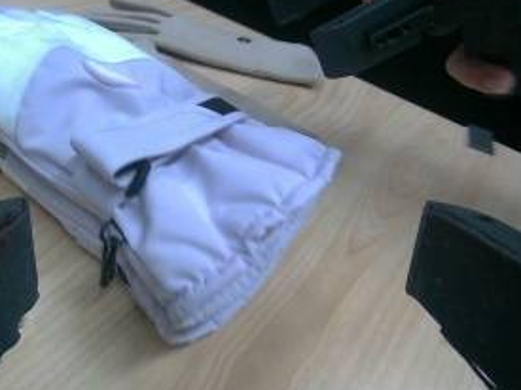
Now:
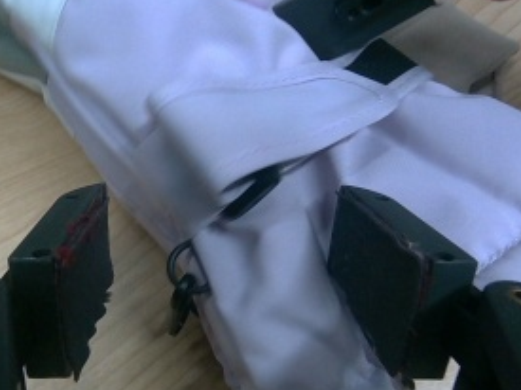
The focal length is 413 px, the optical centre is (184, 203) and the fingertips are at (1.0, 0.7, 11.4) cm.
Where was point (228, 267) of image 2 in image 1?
[131, 223]
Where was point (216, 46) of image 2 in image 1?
[114, 113]
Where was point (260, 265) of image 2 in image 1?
[148, 215]
